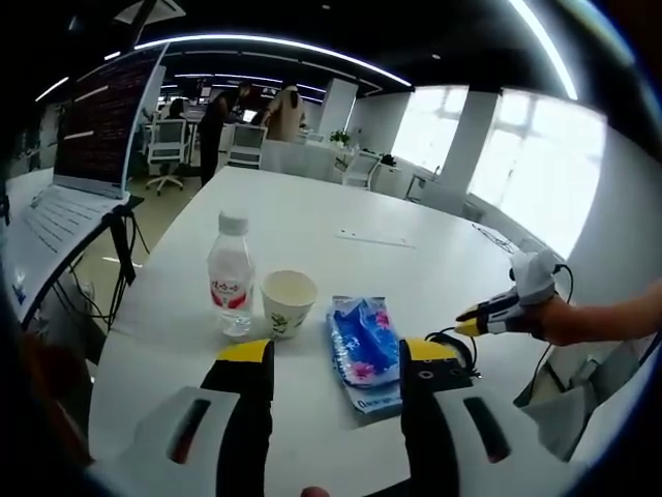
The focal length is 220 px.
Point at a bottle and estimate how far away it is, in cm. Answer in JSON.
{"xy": [231, 266], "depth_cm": 20.7}
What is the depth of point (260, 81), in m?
4.623
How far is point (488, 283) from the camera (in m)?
0.663
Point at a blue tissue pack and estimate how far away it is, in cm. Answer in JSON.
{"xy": [364, 339], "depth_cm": 28.9}
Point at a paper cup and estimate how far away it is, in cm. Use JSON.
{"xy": [288, 290], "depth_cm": 29.0}
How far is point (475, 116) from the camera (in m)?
2.364
